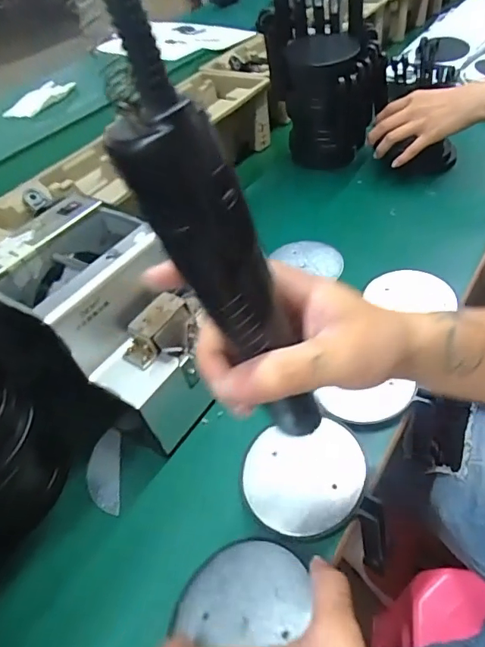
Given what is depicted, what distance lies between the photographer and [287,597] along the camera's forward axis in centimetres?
30.6

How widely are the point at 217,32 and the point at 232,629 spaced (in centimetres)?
139.9

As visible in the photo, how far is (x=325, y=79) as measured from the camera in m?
0.569

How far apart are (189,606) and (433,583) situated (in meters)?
0.358

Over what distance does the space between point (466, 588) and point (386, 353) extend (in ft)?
1.464

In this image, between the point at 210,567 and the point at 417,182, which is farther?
the point at 417,182

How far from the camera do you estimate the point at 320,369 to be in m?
0.220

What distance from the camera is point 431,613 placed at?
0.531 metres

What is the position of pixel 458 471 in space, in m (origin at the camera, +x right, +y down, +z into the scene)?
(0.251, 0.167, 0.527)

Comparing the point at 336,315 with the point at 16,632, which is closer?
the point at 336,315

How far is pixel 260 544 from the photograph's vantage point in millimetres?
336

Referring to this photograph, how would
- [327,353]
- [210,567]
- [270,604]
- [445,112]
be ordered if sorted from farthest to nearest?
1. [445,112]
2. [210,567]
3. [270,604]
4. [327,353]

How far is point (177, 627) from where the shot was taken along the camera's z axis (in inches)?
12.79

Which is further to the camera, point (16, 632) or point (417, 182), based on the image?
point (417, 182)

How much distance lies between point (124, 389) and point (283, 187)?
0.422m

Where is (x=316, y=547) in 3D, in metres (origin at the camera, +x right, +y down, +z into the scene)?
(0.057, 0.159, 0.351)

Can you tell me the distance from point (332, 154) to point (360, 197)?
0.088m

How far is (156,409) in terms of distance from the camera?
1.292 ft

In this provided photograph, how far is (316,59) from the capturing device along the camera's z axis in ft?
1.828

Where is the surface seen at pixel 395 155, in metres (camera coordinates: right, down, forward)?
(0.212, -0.231, 0.604)

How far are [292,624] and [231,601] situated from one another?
0.044 metres

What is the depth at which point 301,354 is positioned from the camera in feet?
0.723

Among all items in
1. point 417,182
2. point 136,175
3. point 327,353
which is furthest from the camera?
point 417,182
